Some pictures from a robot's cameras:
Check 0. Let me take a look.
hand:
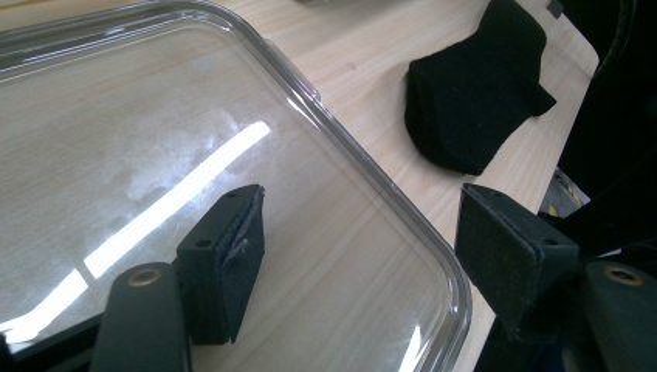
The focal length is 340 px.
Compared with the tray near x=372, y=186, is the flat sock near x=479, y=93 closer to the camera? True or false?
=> false
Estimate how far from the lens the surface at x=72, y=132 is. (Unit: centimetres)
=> 11.6
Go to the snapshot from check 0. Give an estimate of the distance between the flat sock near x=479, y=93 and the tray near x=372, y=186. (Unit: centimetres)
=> 13.3
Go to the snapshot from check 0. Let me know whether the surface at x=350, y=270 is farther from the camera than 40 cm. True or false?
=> false
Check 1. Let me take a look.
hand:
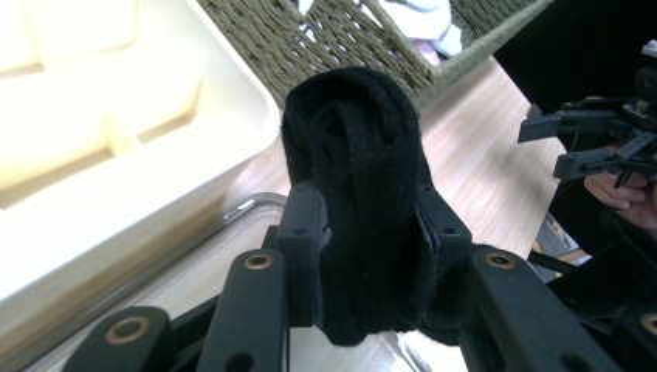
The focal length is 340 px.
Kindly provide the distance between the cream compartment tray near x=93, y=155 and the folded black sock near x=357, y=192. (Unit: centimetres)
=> 17.7
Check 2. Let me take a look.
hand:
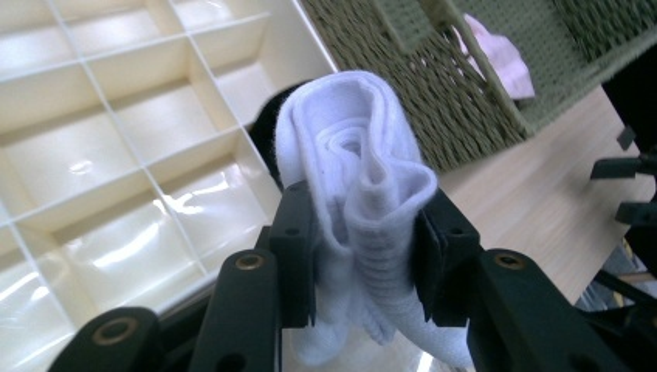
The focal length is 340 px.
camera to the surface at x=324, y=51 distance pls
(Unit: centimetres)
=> 19.9
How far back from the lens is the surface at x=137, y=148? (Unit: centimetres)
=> 21.5
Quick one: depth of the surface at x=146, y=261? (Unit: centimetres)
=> 20.4
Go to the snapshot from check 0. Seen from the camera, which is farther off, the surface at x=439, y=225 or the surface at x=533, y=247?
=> surface at x=439, y=225
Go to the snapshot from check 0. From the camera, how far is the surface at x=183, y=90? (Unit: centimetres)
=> 14.2
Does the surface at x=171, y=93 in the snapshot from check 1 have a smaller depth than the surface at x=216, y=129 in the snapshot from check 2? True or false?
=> true
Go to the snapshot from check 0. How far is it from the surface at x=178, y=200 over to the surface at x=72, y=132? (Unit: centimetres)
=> 4.2
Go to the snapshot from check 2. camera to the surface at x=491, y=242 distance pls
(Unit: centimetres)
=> 32.2
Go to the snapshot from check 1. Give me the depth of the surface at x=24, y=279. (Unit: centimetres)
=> 10.3
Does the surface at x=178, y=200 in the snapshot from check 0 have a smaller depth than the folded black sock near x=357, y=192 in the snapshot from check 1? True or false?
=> false
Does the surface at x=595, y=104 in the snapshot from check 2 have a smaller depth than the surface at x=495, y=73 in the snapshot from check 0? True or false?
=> false
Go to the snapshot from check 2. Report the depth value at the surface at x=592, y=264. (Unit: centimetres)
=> 37.6
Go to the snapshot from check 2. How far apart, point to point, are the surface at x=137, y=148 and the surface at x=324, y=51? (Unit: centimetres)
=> 13.4
